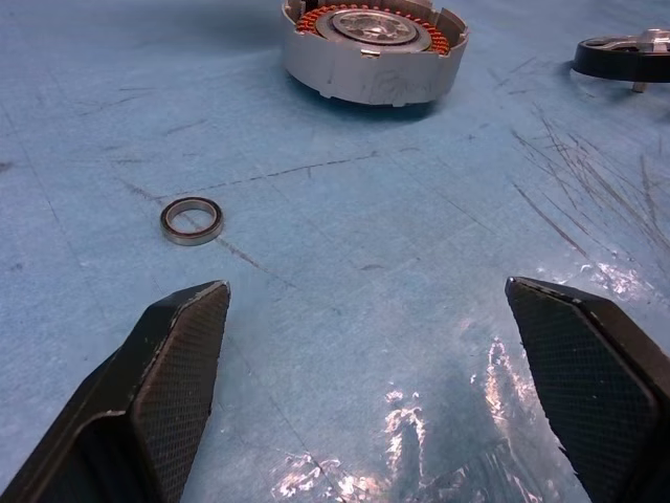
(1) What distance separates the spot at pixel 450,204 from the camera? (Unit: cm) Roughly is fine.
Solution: The spot at pixel 450,204 sits about 17 cm away.
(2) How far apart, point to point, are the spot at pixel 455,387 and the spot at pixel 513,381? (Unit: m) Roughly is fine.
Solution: Best guess: 0.02 m.
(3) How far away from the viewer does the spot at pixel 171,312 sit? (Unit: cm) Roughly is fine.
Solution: Looks like 8 cm.
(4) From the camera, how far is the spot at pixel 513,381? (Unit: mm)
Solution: It's 117 mm away.
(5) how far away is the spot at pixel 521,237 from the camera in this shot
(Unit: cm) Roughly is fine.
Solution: Roughly 16 cm from the viewpoint.
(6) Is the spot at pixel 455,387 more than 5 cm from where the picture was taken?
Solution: Yes.
